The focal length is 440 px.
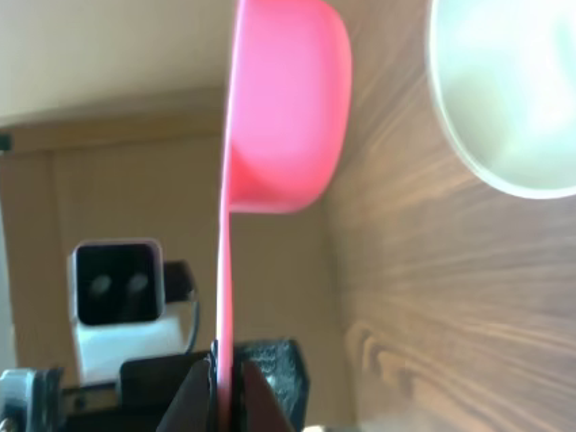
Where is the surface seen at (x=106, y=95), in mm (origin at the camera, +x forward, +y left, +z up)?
(885, 383, 255)

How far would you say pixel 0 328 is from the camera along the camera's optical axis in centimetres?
190.7

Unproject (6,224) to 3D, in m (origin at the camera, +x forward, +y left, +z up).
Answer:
(0.866, 0.603, -0.017)

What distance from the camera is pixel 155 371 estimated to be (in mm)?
188

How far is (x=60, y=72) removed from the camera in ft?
2.52

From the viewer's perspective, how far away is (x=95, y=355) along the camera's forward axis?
0.20m

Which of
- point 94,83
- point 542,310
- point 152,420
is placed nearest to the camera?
point 152,420

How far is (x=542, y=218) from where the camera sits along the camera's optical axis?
0.37 meters

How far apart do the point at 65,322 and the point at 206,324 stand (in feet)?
0.97

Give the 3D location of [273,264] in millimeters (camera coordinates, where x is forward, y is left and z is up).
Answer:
(979, 36, -108)

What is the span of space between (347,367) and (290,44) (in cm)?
95.8

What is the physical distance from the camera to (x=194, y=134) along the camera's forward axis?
962mm

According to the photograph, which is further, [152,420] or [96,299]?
[96,299]

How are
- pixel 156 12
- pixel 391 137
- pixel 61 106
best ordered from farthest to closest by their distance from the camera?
1. pixel 61 106
2. pixel 156 12
3. pixel 391 137

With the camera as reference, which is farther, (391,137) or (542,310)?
(391,137)

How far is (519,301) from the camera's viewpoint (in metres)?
0.41

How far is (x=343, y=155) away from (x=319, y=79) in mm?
729

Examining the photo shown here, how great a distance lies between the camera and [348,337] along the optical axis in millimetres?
946

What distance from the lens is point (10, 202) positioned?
87.5cm

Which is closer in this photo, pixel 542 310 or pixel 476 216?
pixel 542 310

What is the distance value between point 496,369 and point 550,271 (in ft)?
0.45

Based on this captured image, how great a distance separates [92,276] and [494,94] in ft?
0.83

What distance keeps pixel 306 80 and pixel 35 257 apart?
3.082 feet
